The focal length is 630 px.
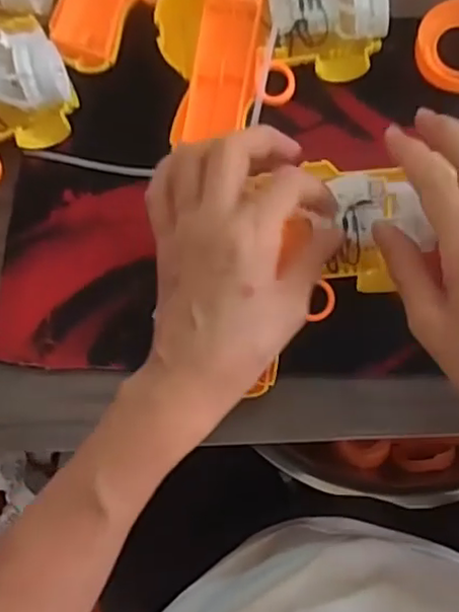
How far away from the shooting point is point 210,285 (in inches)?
11.53

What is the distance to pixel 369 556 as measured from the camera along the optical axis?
1.256ft

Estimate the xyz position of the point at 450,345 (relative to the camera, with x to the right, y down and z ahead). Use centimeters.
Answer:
(10.5, 1.9, 28.8)

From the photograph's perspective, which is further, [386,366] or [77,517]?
[386,366]

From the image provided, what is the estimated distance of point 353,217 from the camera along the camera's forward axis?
0.346 meters

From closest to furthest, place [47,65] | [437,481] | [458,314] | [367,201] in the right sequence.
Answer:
[458,314] < [367,201] < [47,65] < [437,481]

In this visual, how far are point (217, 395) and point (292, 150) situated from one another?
0.442ft

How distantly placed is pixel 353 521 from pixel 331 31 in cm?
33.9

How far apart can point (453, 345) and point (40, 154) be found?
0.276 meters

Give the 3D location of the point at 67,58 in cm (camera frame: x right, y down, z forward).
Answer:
(-9.6, -14.9, 41.6)

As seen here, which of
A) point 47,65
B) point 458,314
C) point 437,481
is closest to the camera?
point 458,314

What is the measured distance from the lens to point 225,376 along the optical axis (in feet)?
0.968

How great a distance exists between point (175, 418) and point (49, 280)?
0.155 meters

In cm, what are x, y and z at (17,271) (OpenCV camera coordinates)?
(-12.6, -1.9, 40.8)

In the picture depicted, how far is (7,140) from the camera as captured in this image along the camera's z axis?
0.410m

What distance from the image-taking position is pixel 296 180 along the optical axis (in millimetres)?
307

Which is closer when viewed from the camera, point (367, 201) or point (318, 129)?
point (367, 201)

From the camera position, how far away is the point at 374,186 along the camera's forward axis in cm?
35.2

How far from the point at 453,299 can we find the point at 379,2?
0.190 m

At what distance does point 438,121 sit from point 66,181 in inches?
8.97

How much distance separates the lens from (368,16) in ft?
1.226

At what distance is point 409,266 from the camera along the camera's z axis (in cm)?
30.6

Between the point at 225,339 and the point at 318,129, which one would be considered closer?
the point at 225,339
